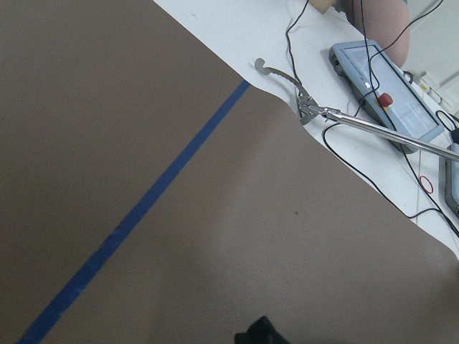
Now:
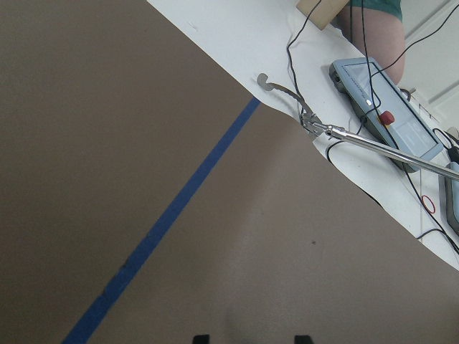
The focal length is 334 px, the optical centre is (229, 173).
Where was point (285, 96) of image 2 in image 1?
[282, 80]
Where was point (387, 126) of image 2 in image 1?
[385, 108]
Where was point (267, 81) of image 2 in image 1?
[264, 65]
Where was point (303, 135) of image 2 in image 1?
[291, 116]
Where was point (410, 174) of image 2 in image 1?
[408, 155]
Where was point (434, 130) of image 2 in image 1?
[438, 112]
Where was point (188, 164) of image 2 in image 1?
[178, 141]
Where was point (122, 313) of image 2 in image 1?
[116, 266]
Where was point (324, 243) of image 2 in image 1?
[306, 214]
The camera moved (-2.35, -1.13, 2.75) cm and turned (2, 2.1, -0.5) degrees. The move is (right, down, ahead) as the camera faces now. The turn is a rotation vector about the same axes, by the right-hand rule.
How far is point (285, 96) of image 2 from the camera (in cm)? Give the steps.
Match in image 1: (282, 80)
Lens distortion: small
Corrected for the turn = (282, 80) rotated by (-2, -2.1, 0.5) degrees = (270, 93)
Parallax in x = 270 - 285 = -15 px
Pixels from centre = 270 - 229 = 41 px
Depth = (focal length * move right - pixels from centre * move ahead) / parallax = (334 * (-2.35) - 41 * 2.75) / (-15) = (-784.9 - 112.75) / (-15) = -897.65 / (-15) = 59.8 cm
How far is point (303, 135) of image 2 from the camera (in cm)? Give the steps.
Match in image 1: (291, 116)
Lens distortion: small
Corrected for the turn = (291, 116) rotated by (-2, -2.1, 0.5) degrees = (279, 129)
Parallax in x = 279 - 303 = -24 px
Pixels from centre = 279 - 229 = 50 px
Depth = (focal length * move right - pixels from centre * move ahead) / parallax = (334 * (-2.35) - 50 * 2.75) / (-24) = (-784.9 - 137.5) / (-24) = -922.4 / (-24) = 38.4 cm
